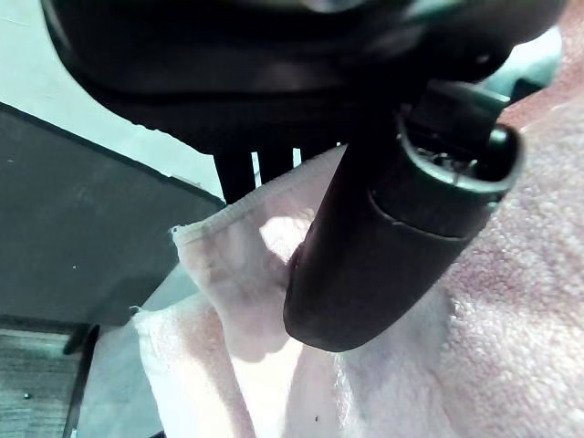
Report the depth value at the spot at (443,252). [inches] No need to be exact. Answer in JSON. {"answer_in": 2}
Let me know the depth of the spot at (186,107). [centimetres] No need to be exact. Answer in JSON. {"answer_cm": 6}
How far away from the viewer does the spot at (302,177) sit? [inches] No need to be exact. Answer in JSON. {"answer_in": 4}
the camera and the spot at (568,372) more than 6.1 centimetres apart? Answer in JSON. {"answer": true}
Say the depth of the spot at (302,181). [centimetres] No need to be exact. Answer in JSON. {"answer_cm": 9}
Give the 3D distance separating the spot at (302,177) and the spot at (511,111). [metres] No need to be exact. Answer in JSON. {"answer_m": 0.09}
